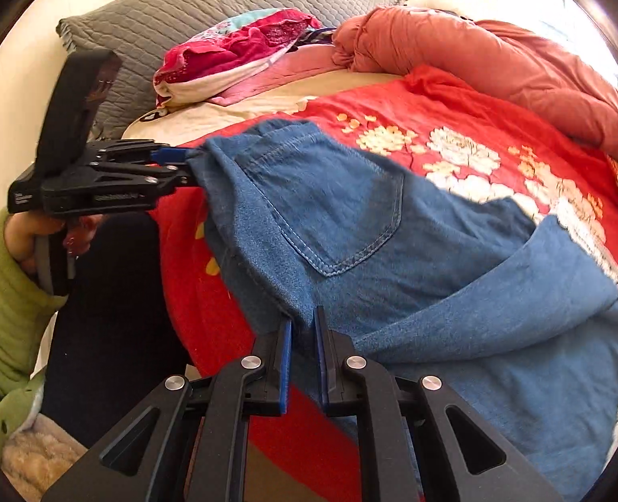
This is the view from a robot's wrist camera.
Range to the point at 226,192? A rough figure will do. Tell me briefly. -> Estimated at 5 inches.
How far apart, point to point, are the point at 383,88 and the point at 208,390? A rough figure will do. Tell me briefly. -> It's about 22 inches.
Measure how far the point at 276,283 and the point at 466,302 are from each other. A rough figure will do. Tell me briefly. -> Looks like 4 inches.
